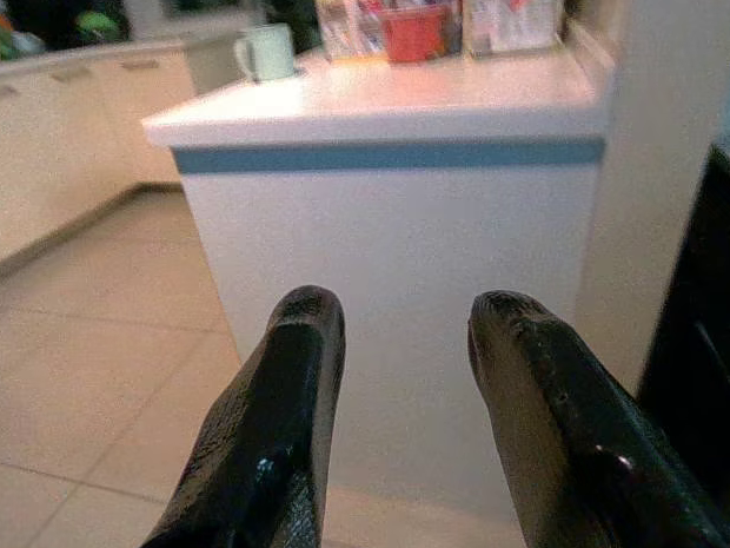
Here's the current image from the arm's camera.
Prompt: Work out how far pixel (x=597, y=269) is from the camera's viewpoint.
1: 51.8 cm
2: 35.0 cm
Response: 1

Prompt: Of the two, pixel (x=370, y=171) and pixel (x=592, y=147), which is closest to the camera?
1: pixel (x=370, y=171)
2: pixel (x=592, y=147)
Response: 2

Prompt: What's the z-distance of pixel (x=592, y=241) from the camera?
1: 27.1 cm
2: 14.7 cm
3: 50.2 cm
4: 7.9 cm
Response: 3

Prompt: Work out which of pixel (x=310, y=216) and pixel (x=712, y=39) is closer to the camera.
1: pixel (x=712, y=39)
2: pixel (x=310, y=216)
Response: 1

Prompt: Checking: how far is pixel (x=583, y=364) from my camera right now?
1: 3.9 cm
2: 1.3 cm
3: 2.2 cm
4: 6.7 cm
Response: 4

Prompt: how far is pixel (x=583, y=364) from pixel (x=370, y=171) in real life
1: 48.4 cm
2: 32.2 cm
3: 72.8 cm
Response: 1

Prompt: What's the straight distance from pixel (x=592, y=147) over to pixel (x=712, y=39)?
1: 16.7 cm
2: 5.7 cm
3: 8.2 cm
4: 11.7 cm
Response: 4

